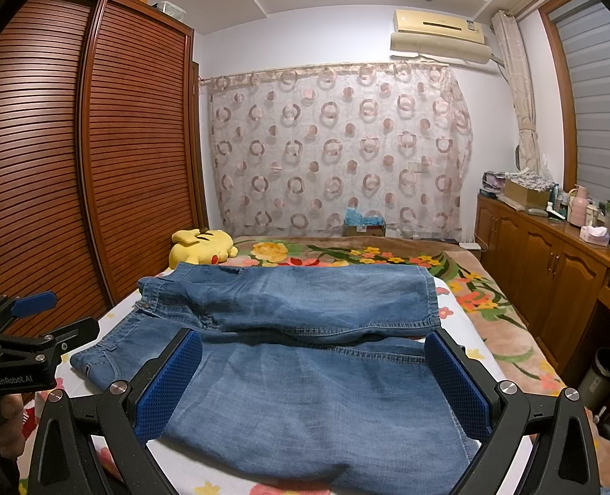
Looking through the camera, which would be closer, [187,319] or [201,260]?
[187,319]

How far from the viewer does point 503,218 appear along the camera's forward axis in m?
1.460

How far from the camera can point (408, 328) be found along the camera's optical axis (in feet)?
1.058

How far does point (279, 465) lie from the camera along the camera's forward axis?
156 millimetres

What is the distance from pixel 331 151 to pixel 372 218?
62.4 centimetres

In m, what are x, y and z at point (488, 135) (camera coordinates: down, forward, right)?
(-0.936, 1.668, 1.491)

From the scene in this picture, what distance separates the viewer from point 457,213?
190.8cm

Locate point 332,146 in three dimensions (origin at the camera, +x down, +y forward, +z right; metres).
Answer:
(-0.805, 2.020, 0.217)

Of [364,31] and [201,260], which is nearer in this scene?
[201,260]

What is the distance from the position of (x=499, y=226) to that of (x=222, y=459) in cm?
201.4

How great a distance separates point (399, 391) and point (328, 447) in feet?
0.341

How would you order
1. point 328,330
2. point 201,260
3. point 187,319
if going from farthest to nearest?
point 201,260 > point 187,319 > point 328,330

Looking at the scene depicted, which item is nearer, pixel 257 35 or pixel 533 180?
pixel 533 180

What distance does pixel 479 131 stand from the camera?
1682mm

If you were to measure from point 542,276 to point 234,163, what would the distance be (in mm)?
2401

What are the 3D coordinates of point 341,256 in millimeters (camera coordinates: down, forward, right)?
(46, 1328, 183)

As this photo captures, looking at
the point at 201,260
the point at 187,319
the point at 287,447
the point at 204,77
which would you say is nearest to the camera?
the point at 287,447

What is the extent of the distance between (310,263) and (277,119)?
138.5cm

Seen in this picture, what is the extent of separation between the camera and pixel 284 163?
2.132 meters

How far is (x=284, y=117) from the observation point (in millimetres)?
2006

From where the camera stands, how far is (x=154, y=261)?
1.098 metres

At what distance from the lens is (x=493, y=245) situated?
5.334 feet

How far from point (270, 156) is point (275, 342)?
2.030 m
